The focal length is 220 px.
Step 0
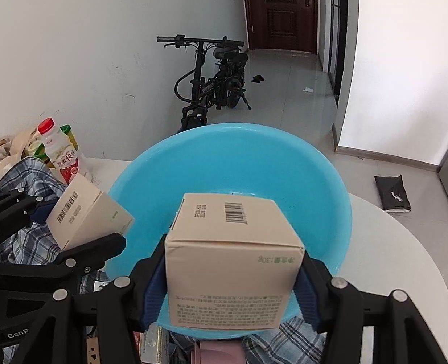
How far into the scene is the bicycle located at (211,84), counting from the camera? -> about 56 in
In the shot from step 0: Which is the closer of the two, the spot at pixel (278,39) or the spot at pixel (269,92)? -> the spot at pixel (269,92)
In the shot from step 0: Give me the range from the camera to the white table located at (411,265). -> about 10 in
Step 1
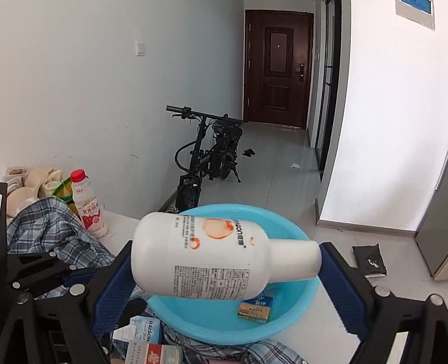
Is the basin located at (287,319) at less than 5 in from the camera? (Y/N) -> N
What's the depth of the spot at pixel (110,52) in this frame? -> about 37 in
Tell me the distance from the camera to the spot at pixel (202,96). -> about 87 in
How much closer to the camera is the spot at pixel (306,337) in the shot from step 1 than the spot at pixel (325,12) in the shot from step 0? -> 67 in
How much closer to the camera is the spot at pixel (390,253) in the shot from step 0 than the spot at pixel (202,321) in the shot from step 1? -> 3 in
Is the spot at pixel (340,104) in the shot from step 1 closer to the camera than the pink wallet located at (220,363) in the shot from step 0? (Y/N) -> N
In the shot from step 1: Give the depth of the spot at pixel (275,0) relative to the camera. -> about 111 in
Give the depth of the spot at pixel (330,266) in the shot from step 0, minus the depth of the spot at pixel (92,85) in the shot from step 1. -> -28 in
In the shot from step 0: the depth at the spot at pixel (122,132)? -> about 46 in
